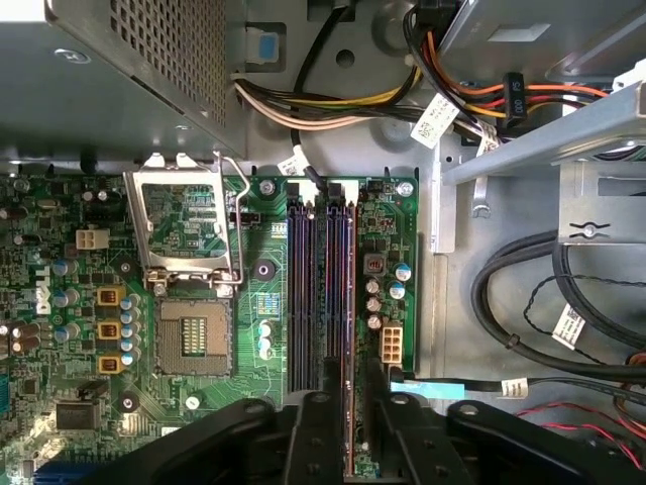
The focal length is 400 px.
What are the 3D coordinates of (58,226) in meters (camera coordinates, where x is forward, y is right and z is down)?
(0.214, -0.144, -0.011)

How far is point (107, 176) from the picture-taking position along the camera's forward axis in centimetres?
21.1

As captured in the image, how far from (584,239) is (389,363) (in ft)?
0.343

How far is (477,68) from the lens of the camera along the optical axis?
7.00 inches

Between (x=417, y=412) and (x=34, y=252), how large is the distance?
216mm

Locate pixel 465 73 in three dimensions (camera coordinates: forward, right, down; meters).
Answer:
(0.184, 0.066, -0.080)

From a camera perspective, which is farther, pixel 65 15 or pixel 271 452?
pixel 271 452

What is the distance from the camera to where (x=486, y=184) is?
200 mm

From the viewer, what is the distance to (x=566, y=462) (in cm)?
7.8

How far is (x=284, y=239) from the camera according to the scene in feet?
0.694

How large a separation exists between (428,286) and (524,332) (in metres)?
0.062

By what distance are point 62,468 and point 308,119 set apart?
23.1 centimetres

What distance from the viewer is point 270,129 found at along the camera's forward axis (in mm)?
218

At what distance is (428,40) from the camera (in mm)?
161

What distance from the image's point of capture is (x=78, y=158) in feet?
0.697

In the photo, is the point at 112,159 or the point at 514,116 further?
the point at 112,159

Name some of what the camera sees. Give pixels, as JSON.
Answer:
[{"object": "ram", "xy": [350, 405]}]
